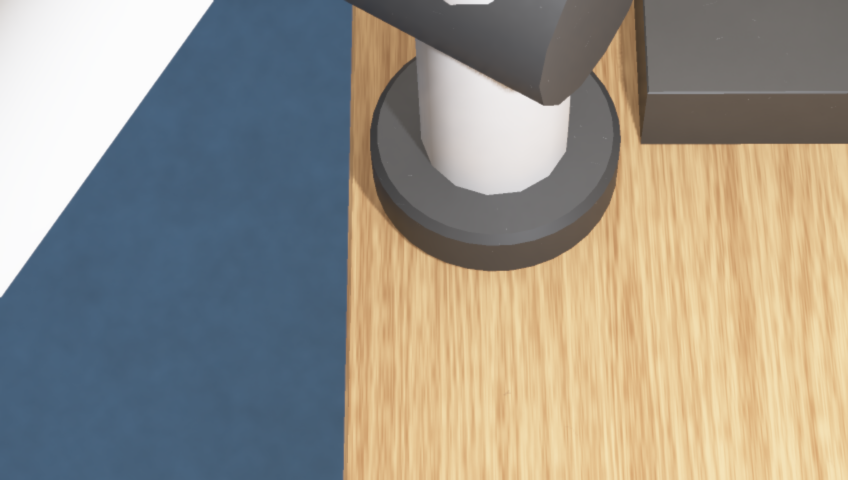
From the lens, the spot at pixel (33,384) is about 1.9 metres away.
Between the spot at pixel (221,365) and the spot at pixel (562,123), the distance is 1.1 metres.
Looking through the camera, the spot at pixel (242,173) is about 2.0 metres away.
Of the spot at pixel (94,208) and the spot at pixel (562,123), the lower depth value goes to the spot at pixel (562,123).
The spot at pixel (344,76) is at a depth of 2.1 metres.
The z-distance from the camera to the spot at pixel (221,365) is 1.9 metres.
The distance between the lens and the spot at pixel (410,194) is 0.9 metres.
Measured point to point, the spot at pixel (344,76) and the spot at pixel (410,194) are 1.2 metres apart.
